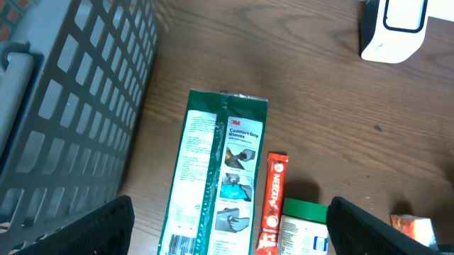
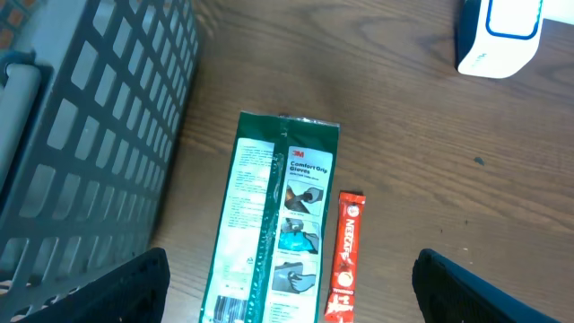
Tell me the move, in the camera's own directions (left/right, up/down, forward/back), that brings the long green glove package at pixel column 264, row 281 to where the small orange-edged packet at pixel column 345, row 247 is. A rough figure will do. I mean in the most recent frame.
right 10 centimeters / up 3 centimeters / forward 2 centimeters
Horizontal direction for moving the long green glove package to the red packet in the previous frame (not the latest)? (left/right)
right
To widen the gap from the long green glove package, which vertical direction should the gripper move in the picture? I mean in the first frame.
up
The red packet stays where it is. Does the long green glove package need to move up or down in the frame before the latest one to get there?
up
